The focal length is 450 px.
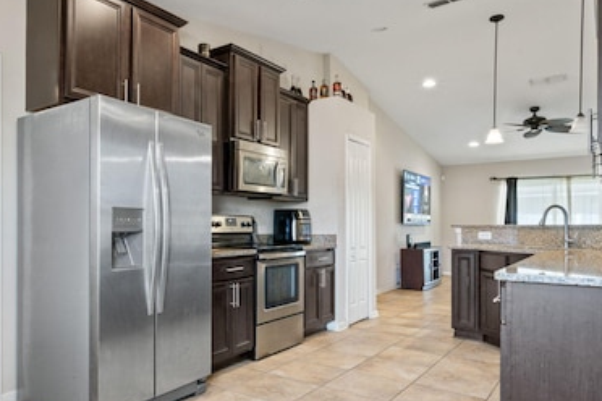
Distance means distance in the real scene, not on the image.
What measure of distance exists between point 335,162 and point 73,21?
3256 mm

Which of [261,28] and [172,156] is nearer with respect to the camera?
[172,156]

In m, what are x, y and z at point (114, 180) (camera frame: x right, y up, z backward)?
(-1.03, 0.12, -2.38)

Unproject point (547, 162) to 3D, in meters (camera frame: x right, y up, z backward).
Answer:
(5.65, 0.81, -12.19)

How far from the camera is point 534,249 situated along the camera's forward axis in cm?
482

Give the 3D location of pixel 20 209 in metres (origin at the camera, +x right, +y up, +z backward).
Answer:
(-1.79, -0.05, -2.64)

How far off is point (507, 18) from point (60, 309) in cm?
514

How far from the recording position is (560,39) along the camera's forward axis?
6.16 meters

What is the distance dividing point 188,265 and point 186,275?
2.5 inches

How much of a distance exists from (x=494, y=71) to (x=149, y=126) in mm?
5753

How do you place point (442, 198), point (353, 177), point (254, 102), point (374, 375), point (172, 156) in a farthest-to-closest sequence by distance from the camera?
point (442, 198), point (353, 177), point (254, 102), point (374, 375), point (172, 156)

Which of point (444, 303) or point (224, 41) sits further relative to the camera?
point (444, 303)

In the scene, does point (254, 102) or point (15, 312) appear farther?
point (254, 102)

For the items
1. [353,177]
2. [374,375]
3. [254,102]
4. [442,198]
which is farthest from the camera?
[442,198]

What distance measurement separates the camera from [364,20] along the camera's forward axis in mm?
4765

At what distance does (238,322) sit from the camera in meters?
3.59

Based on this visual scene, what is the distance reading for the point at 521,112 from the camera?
9102 mm

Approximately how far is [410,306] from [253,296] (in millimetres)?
3828

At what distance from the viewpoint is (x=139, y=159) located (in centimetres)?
255

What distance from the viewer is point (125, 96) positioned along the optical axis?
2.91 m

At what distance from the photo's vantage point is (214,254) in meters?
3.39

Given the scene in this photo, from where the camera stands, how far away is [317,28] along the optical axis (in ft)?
15.9

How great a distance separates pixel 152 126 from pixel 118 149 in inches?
11.9
